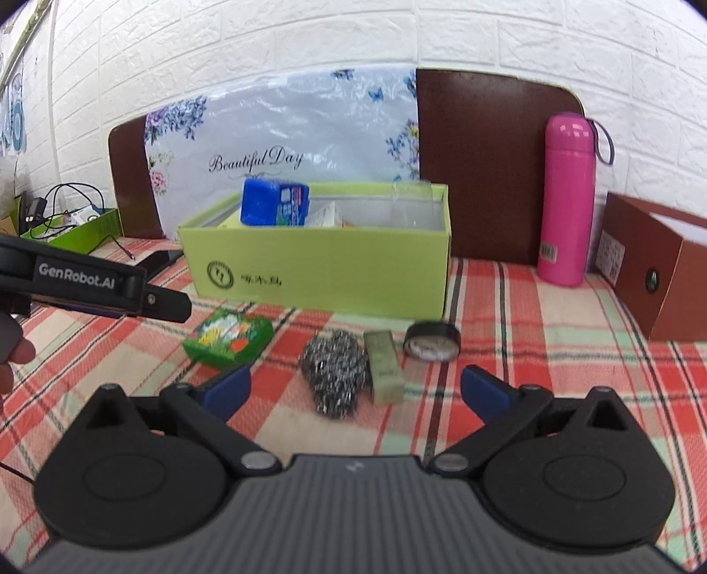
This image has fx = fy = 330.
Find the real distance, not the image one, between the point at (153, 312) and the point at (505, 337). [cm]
26.8
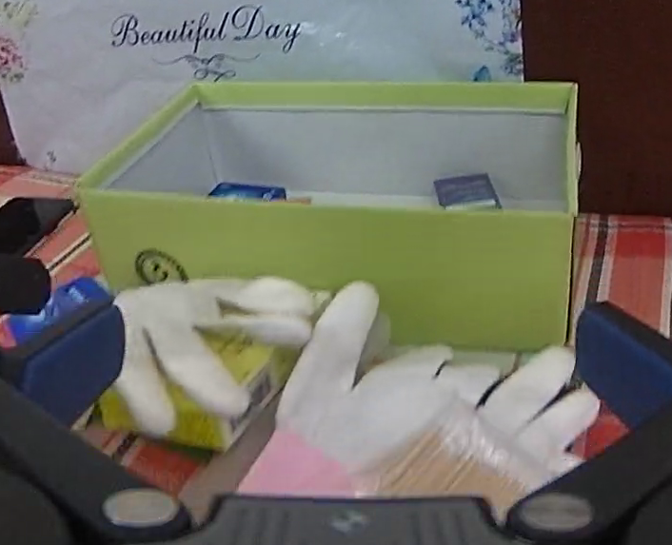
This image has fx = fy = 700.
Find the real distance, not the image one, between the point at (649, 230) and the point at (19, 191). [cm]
52.2
